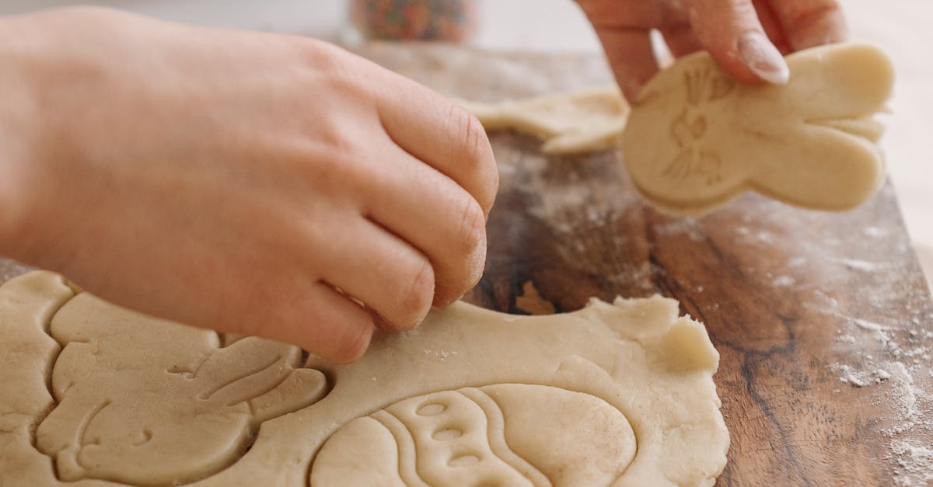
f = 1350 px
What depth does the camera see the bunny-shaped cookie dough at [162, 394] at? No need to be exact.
Approx. 32 cm.
